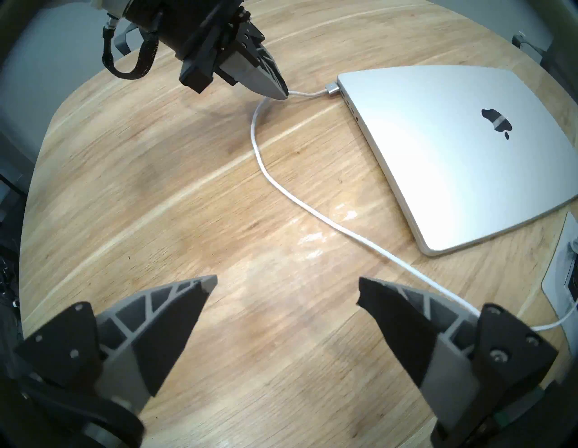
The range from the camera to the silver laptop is 174 mm.
